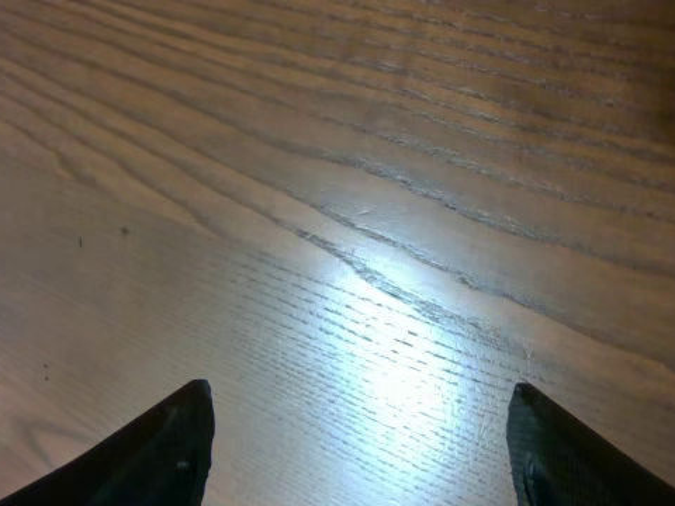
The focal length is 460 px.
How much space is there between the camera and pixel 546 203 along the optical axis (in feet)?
0.51

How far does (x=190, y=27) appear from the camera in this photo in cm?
19.6

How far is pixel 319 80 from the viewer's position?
17.9 cm

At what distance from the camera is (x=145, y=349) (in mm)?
273

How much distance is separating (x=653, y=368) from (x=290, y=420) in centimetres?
16.7

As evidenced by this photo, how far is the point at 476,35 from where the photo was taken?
15.0 centimetres

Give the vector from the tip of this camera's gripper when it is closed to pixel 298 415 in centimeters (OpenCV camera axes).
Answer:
(-2.4, 4.9, 14.2)

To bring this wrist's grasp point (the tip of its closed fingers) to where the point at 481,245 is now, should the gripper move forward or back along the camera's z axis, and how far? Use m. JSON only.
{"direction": "forward", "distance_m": 0.075}

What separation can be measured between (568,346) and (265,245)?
13.5 cm

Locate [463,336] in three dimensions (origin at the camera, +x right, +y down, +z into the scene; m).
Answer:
(0.052, 0.034, 0.184)

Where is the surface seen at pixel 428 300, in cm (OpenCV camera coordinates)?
(3.8, 1.9, 18.6)

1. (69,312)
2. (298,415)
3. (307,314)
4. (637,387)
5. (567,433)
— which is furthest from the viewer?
(69,312)

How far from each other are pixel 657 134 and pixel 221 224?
17.8 cm

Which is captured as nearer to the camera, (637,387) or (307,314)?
(637,387)

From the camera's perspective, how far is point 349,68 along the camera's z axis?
0.17 m

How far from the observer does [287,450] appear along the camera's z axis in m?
0.25

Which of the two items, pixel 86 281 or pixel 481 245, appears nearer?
pixel 481 245

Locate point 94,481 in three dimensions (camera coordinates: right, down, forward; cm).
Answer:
(-3.1, 2.9, 6.0)

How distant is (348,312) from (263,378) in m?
0.07

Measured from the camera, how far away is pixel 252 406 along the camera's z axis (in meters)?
0.25

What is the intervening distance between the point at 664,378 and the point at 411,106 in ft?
0.44

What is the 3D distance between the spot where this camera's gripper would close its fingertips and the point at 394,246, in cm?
10.0

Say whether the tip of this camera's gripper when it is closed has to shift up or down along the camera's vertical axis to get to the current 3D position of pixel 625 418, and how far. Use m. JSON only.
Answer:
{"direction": "down", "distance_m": 0.028}

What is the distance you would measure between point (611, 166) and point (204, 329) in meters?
0.20

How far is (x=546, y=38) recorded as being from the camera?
142mm

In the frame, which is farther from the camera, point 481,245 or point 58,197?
point 58,197

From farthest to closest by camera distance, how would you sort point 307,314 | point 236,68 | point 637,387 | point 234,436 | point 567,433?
point 234,436
point 307,314
point 236,68
point 637,387
point 567,433
